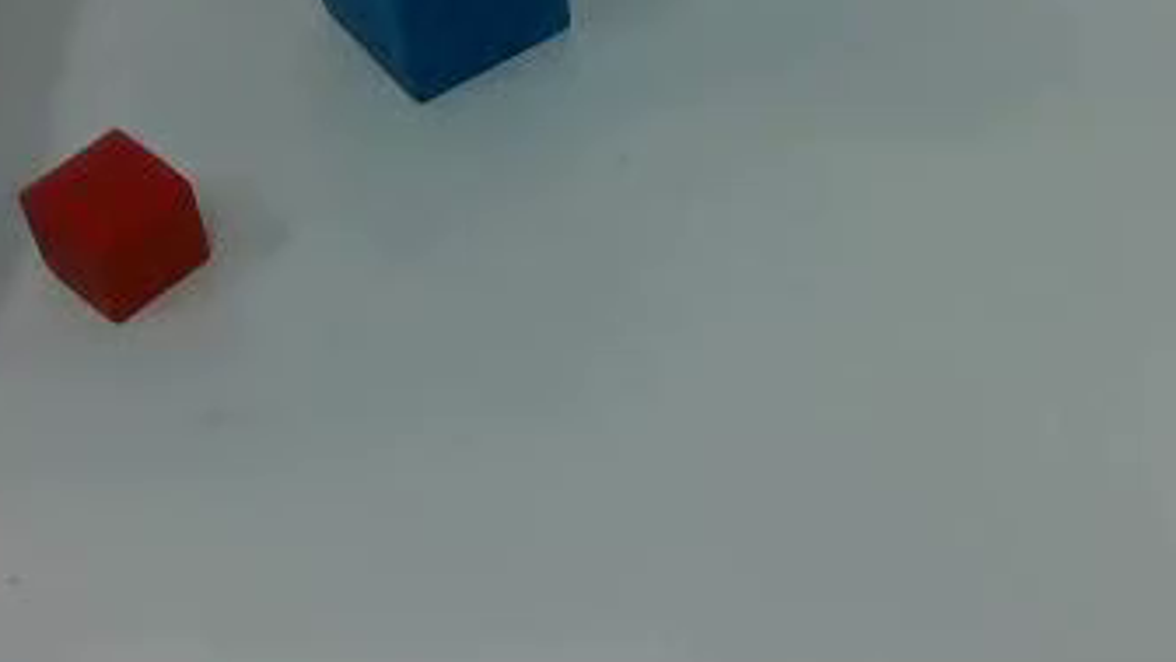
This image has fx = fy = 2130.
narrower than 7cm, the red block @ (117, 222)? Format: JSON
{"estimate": true}

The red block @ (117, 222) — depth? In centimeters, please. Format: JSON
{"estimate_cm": 50}

